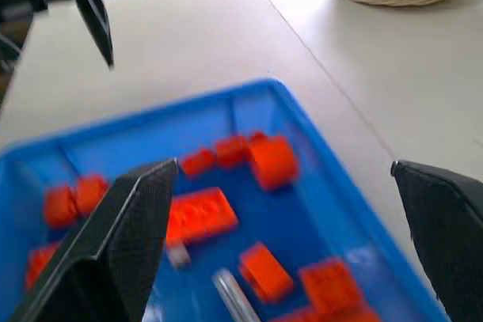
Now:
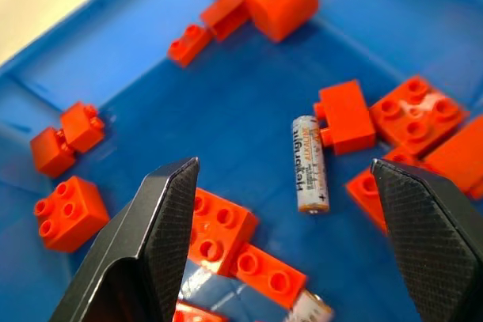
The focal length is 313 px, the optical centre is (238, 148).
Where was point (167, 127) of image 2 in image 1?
hidden
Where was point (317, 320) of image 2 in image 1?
out of view
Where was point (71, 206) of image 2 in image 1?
hidden
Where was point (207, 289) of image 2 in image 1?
out of view
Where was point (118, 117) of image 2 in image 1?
hidden
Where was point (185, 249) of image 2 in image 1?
on the gripper
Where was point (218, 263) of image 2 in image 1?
out of view
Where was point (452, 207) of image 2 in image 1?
on the gripper
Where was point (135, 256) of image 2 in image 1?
on the gripper
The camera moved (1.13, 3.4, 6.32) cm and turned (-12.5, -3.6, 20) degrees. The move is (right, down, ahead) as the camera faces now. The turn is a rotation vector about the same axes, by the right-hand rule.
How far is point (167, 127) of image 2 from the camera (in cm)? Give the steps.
In image 1: hidden, so can't triangulate
Depth by eye ~ 20.2 cm
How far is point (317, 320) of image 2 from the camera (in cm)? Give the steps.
In image 1: out of view, so can't triangulate
Depth by eye ~ 12.1 cm
